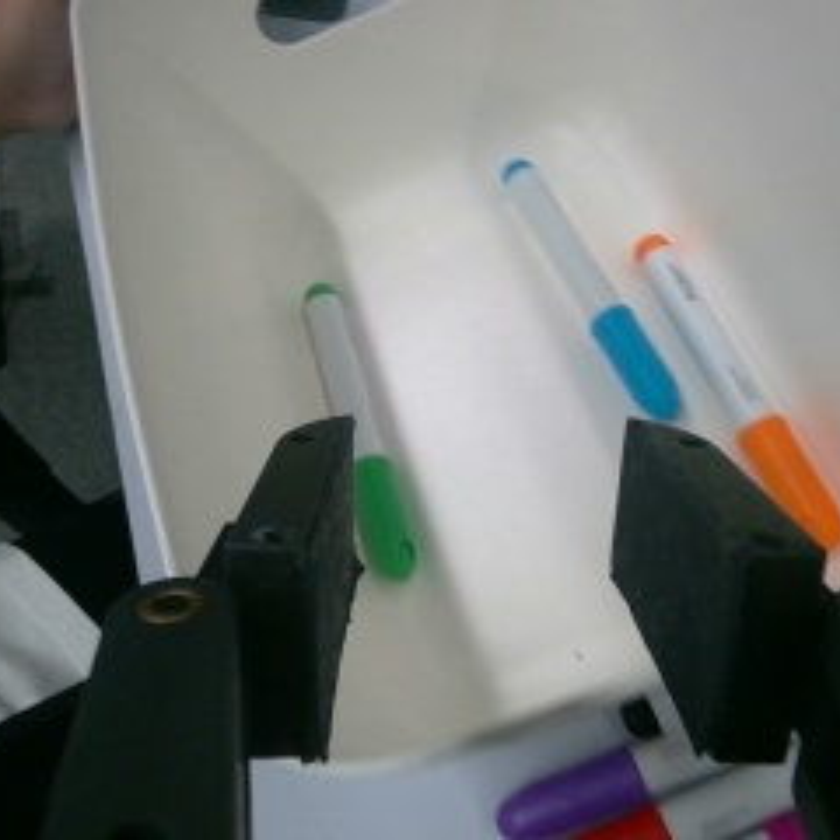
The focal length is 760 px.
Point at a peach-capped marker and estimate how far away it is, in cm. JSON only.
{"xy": [792, 481], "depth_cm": 24.2}
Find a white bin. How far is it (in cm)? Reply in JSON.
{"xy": [782, 131], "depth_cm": 22.1}
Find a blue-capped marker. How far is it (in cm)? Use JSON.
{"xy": [628, 344], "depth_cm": 27.4}
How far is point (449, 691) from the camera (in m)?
0.253
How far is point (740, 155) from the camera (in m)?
0.249
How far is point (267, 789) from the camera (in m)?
0.262
